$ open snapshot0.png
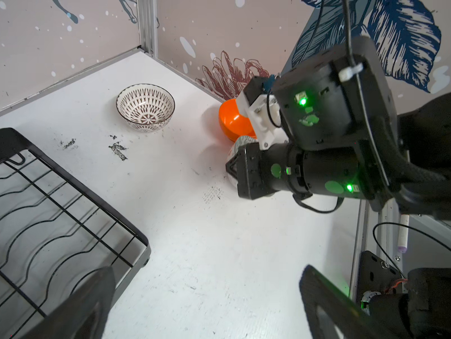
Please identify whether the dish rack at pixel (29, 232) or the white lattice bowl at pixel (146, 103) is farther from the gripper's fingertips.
white lattice bowl
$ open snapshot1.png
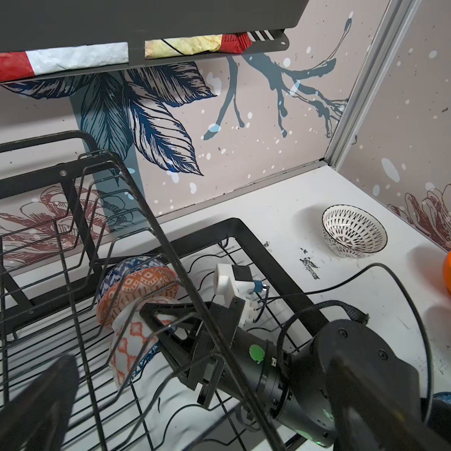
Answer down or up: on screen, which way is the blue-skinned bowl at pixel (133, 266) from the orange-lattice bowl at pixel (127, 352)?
up
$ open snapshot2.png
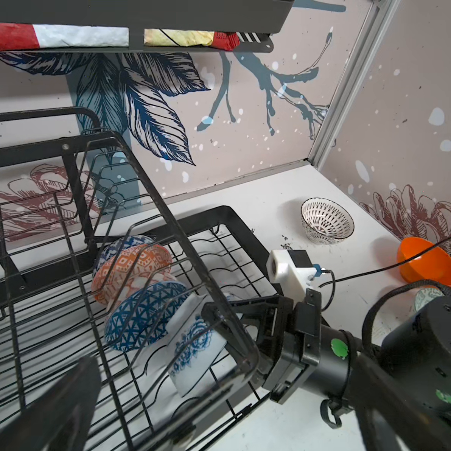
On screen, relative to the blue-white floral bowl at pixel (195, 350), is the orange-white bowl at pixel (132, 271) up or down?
up
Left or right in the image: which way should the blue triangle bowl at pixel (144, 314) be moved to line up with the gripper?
right
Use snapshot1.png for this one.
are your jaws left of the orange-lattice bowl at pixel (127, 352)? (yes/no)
No.
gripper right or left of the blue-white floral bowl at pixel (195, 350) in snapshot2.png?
right
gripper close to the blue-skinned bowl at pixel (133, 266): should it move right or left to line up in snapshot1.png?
left
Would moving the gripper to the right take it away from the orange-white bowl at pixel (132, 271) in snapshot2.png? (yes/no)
Yes.
